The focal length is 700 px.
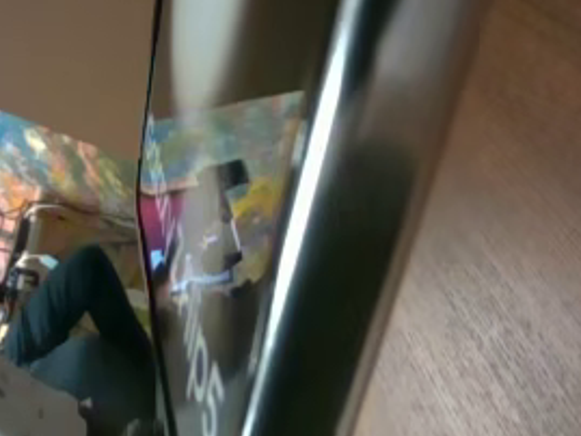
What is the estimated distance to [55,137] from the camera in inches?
94.45

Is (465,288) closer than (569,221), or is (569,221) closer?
(569,221)

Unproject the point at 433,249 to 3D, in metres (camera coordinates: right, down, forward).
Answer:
(0.079, 0.018, 0.416)

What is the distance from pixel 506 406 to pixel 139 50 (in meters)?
0.609

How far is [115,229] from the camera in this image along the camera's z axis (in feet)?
8.067

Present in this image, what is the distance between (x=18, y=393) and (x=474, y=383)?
0.752 feet

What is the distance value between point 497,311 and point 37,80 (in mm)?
618

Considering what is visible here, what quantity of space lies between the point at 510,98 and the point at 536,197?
0.068 metres

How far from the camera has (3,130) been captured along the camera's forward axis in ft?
7.689

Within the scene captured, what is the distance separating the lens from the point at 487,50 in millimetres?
430

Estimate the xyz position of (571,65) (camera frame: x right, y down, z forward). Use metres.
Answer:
(0.138, -0.076, 0.367)

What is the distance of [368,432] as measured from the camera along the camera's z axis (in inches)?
16.34

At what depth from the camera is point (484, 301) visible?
0.367m

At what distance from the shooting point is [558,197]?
34.9 cm

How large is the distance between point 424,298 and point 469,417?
0.077 metres

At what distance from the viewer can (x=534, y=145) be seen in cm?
37.2

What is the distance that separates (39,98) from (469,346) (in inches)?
24.19

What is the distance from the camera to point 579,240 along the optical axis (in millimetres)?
329

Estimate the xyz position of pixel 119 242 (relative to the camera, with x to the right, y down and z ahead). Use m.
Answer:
(-0.602, 0.087, 2.411)
